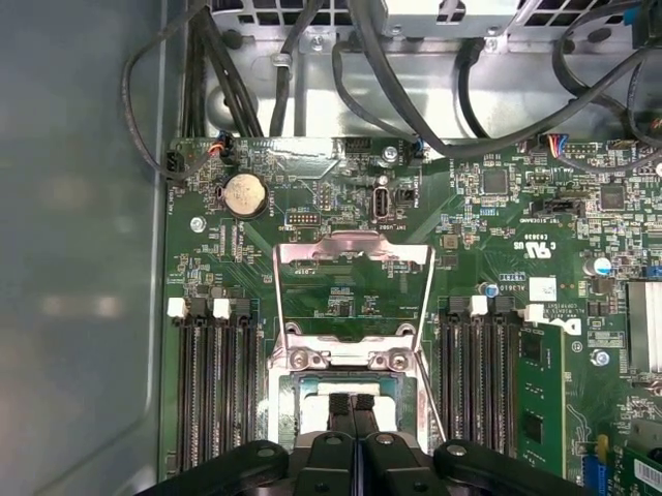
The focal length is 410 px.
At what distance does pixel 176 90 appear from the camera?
216mm

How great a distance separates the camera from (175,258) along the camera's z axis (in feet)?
0.660

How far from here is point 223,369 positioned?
0.640ft

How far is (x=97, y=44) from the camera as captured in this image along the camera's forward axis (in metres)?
0.147

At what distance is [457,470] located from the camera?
4.00 inches

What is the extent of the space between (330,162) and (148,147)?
85 millimetres

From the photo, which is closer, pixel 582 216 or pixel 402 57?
pixel 582 216

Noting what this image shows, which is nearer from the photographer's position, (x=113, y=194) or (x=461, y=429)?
(x=113, y=194)

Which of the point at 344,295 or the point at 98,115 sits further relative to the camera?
the point at 344,295

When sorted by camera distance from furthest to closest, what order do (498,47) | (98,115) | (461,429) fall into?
(498,47) → (461,429) → (98,115)

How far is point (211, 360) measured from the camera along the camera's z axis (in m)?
0.194

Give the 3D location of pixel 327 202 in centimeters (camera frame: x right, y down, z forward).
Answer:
(-0.1, -2.5, 20.2)

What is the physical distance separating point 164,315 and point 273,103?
125mm

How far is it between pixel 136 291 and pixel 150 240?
27 millimetres

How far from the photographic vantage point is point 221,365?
195 mm

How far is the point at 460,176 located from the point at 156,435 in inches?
7.63

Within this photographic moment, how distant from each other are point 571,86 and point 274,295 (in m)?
0.173

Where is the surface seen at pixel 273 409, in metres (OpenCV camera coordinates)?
(-0.026, 0.074, 0.193)

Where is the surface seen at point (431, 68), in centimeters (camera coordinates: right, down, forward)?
(5.6, -9.9, 22.0)

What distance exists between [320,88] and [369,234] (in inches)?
3.39

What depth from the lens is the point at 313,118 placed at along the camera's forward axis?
22.0 centimetres

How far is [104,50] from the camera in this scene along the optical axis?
15.3 centimetres

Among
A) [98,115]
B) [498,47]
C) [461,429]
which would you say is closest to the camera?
[98,115]
